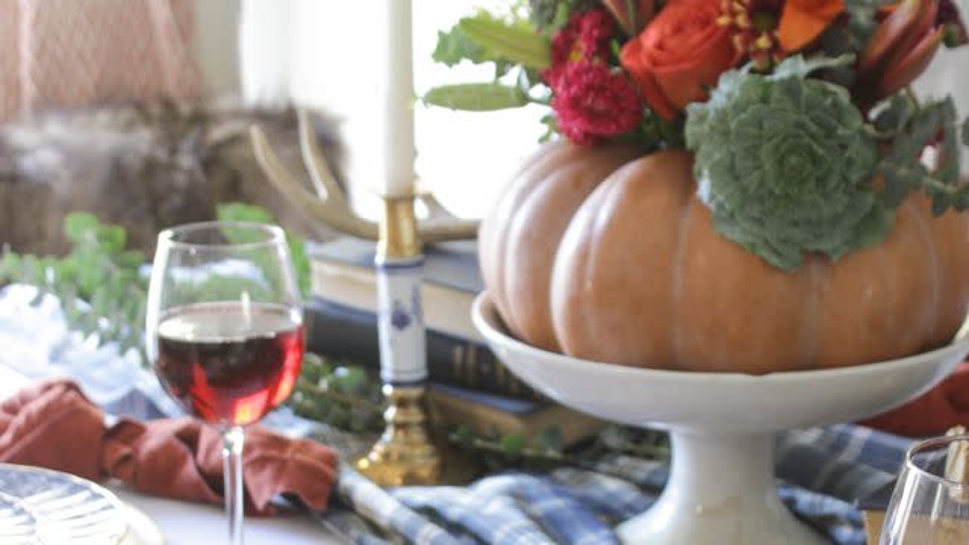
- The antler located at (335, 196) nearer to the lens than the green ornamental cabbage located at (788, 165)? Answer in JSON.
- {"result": false}
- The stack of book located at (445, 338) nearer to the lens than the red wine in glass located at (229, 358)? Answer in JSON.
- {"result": false}
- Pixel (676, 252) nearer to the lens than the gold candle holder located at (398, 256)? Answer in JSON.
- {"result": true}
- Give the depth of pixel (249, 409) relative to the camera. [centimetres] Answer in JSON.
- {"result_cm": 121.3}
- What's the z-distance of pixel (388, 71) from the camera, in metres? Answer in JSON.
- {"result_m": 1.389}
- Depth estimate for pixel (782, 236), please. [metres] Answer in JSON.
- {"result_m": 1.134}
